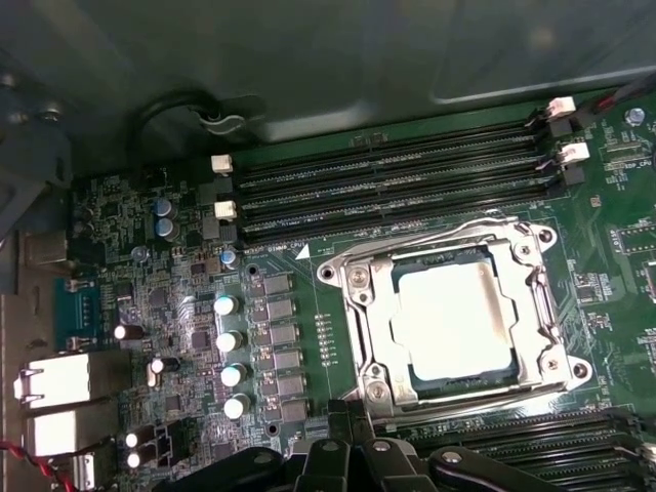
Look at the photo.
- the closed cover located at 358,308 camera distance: 0.167 meters.
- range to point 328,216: 0.179 meters.
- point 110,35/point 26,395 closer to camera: Point 110,35.
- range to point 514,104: 0.183 meters.
